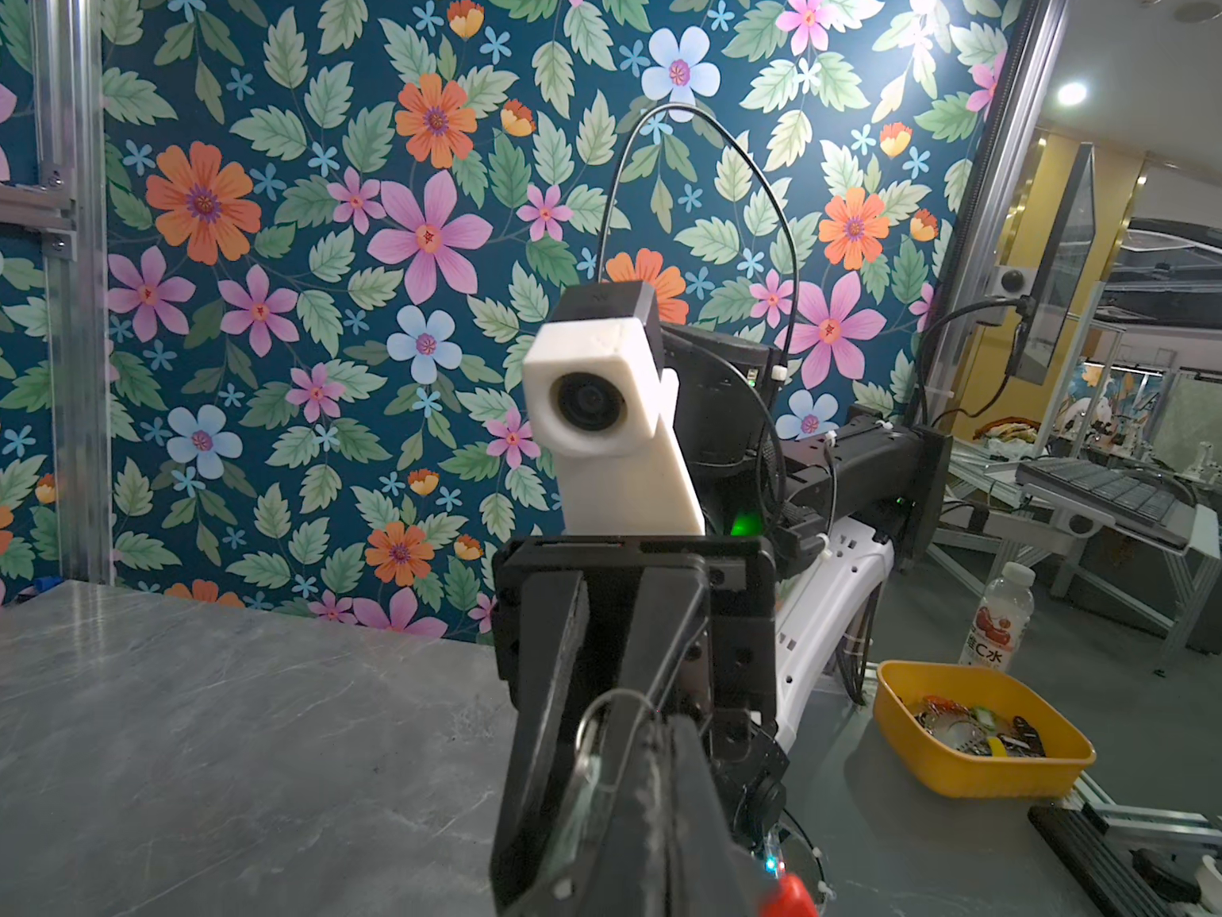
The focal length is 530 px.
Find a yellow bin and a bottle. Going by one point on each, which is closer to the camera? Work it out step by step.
Yellow bin: at (962, 776), depth ≈ 59.4 cm
Bottle: at (1004, 614), depth ≈ 79.1 cm
Compare the depths: 59.4 < 79.1
Closer: yellow bin
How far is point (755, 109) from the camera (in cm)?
61.8
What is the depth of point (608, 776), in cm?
12.0
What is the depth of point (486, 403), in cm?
68.7
